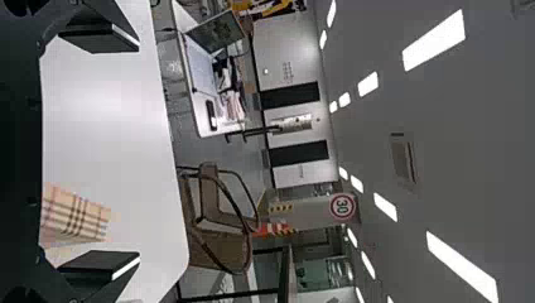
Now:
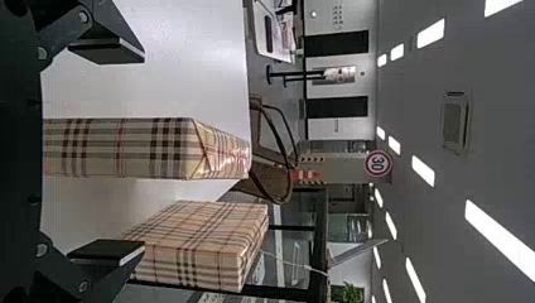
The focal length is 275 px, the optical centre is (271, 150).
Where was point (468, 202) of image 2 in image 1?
[428, 233]
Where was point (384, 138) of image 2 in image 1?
[347, 178]
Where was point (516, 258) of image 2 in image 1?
[478, 284]
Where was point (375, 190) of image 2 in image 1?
[347, 230]
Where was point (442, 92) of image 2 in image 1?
[387, 133]
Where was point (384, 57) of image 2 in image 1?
[334, 104]
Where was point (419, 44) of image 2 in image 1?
[361, 93]
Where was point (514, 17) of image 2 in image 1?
[426, 71]
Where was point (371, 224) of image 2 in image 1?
[350, 265]
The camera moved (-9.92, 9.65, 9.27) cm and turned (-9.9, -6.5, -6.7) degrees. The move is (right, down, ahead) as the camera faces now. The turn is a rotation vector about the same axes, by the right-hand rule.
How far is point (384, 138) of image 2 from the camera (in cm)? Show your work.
Match in image 1: (347, 178)
Lens distortion: small
Corrected for the turn = (347, 178) rotated by (9.9, 6.5, 6.7) degrees = (380, 141)
Parallax in x = 380 − 384 = -4 px, too small to triangulate
Estimated depth ≈ 842.0 cm
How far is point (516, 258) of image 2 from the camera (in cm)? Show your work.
Match in image 1: (478, 284)
Lens distortion: small
Corrected for the turn = (478, 284) rotated by (9.9, 6.5, 6.7) degrees = (497, 263)
Parallax in x = 497 − 516 = -19 px
Pixels from centre = 497 − 271 = 226 px
Depth = (focal length × move right − pixels from centre × move ahead) / parallax = (275 × (-9.92) − 226 × 9.27) / (-19) = (-2728 − 2095.02) / (-19) = -4823.02 / (-19) = 253.8 cm
